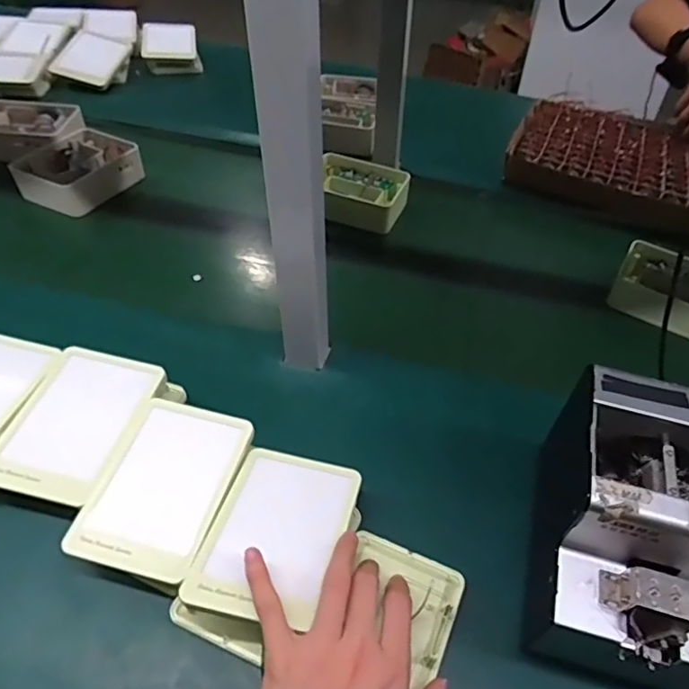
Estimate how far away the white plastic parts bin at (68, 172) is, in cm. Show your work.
Endpoints: (24, 199), (138, 146)
Real span ≈ 18.0 cm
Span in pixels = √((138 - 24)² + (199 - 146)²) = 126 px
Focal length ≈ 530 px
Distance = focal length × real span / span in pixels = 530 × 18.0 / 126 = 75.7 cm
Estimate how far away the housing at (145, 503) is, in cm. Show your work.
Endpoints: (198, 408), (118, 569)
Real span ≈ 14.6 cm
Span in pixels = √((198 - 118)² + (569 - 408)²) = 180 px
Distance = focal length × real span / span in pixels = 530 × 14.6 / 180 = 43.0 cm
